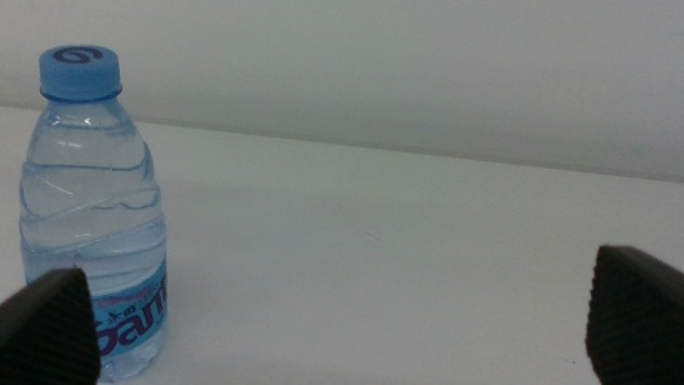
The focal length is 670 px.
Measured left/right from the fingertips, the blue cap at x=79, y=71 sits 10.2 cm left.
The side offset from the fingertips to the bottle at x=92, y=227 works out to 10.4 cm left.
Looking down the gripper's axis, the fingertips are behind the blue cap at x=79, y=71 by 16.1 cm.
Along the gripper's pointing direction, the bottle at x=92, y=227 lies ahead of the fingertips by 16.1 cm.
